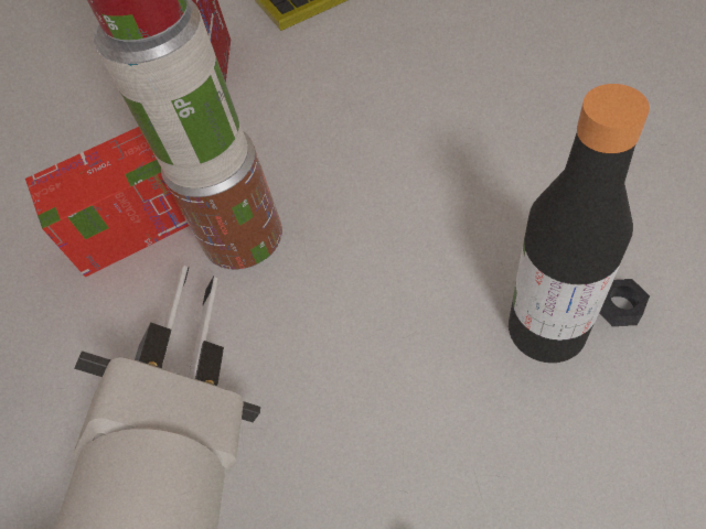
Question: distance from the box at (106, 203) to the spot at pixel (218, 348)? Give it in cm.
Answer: about 20.0 centimeters

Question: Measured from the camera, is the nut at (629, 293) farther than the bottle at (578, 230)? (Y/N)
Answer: Y

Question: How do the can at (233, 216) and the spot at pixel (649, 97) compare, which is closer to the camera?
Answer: the can at (233, 216)

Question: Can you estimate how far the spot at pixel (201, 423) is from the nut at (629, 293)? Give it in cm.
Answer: about 33.8 centimeters

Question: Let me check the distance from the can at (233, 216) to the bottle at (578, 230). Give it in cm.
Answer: about 26.2 centimeters

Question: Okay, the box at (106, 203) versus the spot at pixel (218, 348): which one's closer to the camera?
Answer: the spot at pixel (218, 348)

